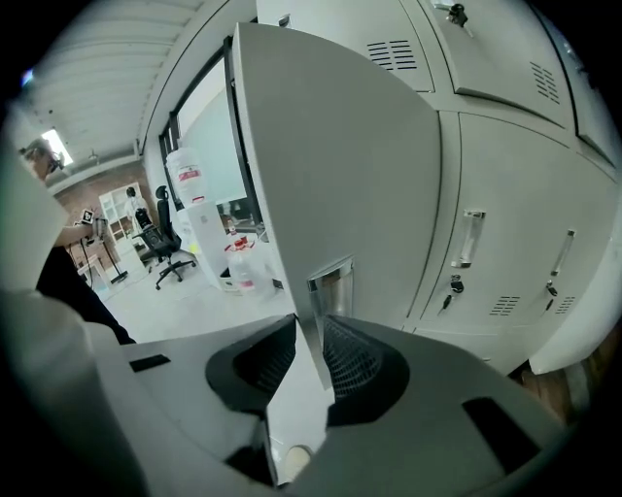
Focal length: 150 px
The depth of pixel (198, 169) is 99.2 centimeters.
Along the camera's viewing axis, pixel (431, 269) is 21.9 centimeters out.
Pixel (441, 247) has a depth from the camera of 19.8 centimeters.
